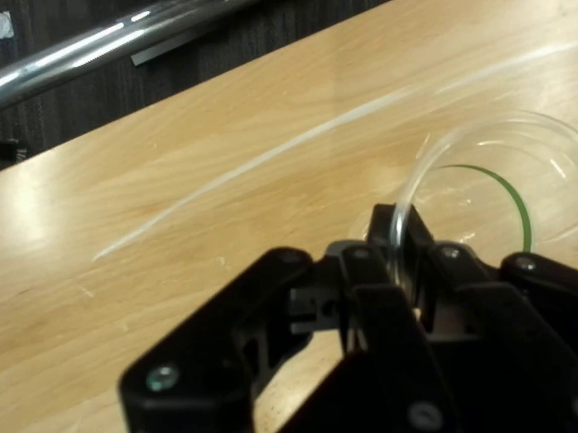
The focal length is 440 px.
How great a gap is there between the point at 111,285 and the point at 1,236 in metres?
0.074

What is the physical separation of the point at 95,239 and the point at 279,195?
0.123 meters

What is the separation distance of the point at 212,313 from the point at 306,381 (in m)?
0.234

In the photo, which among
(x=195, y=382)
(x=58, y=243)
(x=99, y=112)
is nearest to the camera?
(x=195, y=382)

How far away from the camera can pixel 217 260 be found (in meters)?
0.300

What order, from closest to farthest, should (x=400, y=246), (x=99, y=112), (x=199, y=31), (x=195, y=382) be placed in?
(x=195, y=382), (x=400, y=246), (x=199, y=31), (x=99, y=112)

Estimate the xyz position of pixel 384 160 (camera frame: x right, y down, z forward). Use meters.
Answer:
(0.064, -0.037, 0.290)

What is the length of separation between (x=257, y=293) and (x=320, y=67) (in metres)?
0.205

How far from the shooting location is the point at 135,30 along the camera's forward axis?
295 mm

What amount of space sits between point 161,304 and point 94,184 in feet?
0.293

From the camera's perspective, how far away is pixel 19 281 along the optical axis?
11.86 inches

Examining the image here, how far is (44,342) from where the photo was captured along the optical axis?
1.011ft

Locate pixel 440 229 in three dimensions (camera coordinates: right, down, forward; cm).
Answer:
(10.5, 0.9, 29.7)

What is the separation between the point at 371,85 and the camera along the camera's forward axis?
0.281 metres

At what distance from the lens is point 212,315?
0.103 m

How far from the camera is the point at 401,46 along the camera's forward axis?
27.7 cm

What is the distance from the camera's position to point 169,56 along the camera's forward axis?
112.4 cm

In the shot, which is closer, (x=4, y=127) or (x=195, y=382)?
(x=195, y=382)

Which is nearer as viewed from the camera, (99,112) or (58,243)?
(58,243)

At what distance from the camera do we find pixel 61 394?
1.032 feet

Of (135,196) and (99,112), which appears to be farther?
(99,112)

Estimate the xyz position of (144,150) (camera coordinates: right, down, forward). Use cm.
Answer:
(-9.1, -4.2, 28.8)

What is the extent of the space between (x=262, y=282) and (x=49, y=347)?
10.06 inches
